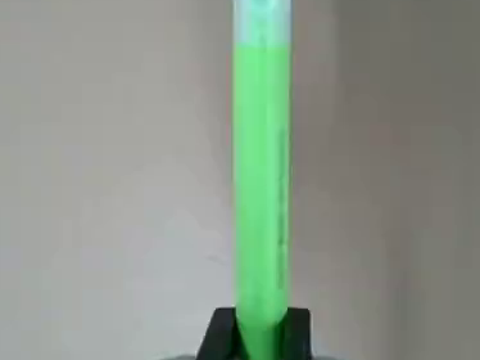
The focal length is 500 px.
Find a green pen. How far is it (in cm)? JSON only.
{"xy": [261, 127], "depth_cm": 13.2}
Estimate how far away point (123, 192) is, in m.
0.334
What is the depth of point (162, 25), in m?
0.322
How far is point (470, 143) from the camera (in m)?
0.326
